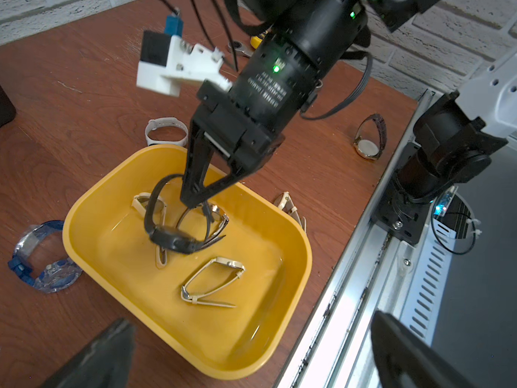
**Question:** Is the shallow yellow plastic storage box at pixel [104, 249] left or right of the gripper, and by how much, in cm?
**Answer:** 18 centimeters left.

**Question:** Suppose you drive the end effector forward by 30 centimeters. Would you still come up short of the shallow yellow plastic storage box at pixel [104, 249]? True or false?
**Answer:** false

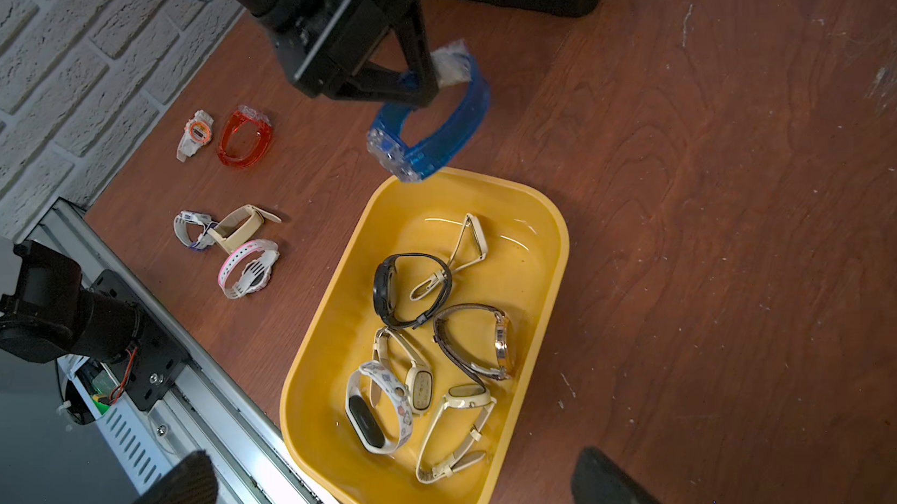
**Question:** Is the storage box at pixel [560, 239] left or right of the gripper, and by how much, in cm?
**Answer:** 12 centimeters right.

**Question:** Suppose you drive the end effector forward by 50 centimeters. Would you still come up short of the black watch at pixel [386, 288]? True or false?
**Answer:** false

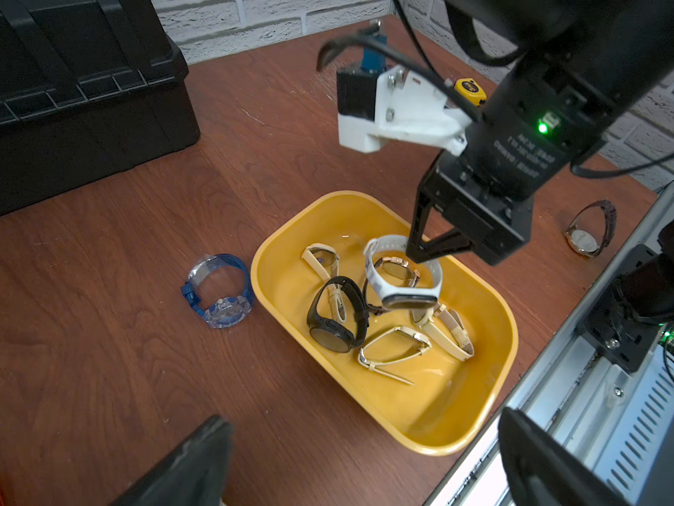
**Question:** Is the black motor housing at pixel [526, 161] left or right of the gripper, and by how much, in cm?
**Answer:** 9 centimeters right.

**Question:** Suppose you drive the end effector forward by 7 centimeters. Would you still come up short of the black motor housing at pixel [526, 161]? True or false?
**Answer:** true

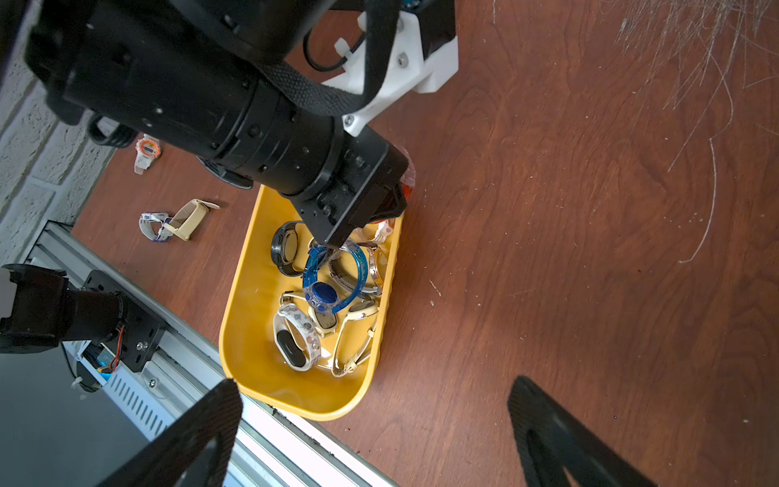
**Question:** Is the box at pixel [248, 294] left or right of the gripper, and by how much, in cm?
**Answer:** 14 centimeters left.

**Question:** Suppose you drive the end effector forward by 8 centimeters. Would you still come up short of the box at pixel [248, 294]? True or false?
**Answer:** true

